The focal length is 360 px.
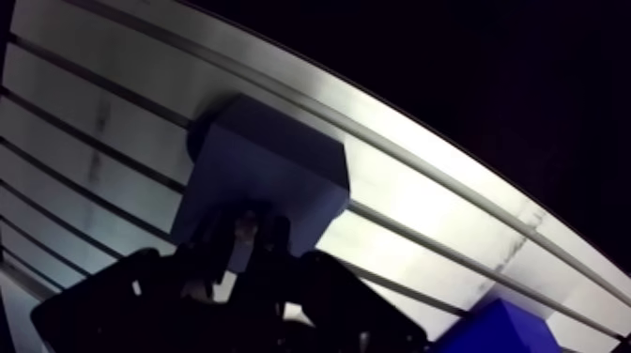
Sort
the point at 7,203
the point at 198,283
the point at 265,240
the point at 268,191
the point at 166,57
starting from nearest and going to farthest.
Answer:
the point at 198,283 → the point at 265,240 → the point at 268,191 → the point at 166,57 → the point at 7,203

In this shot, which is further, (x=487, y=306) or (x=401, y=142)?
(x=487, y=306)

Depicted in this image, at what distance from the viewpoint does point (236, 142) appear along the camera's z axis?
6.55 inches

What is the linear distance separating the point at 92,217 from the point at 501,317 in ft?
1.237

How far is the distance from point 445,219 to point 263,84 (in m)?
0.164

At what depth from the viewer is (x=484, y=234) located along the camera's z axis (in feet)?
0.868

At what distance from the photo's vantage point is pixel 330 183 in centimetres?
17.5

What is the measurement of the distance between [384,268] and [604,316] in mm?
320

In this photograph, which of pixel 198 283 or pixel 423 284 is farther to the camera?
pixel 423 284

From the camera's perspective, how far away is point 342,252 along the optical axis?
27.6cm

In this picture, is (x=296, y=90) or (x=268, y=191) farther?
(x=296, y=90)

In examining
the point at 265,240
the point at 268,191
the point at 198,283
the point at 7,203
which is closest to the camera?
the point at 198,283

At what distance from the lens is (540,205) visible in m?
0.254

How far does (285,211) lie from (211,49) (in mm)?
120

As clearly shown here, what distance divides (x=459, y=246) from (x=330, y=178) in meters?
0.154

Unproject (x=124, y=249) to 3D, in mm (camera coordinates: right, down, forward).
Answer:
(-168, 56, 288)

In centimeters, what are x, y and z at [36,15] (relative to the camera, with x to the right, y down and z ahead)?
(-21.6, -13.4, 19.6)

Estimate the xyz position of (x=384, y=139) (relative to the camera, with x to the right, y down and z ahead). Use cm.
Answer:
(4.9, -3.2, 24.0)

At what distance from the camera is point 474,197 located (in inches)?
10.10

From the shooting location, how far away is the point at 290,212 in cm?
18.1

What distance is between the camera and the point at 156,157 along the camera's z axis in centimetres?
24.7

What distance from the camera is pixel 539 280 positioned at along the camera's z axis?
28.5 centimetres

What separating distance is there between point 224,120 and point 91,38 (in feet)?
0.462
